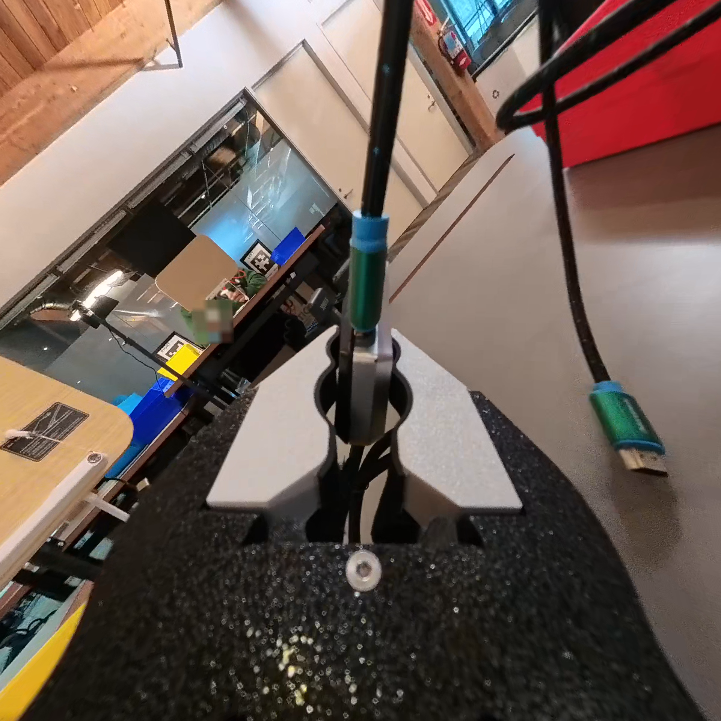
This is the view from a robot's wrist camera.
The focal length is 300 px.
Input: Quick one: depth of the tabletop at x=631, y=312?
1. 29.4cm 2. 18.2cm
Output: 2
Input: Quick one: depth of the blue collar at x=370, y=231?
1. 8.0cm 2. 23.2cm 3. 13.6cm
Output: 1
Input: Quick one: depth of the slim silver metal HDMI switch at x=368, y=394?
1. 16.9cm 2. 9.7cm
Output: 2
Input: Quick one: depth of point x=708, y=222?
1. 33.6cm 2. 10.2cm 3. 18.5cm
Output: 3
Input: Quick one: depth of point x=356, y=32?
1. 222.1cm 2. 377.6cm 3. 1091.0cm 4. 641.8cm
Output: 2
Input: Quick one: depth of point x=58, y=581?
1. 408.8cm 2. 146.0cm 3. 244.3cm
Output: 2
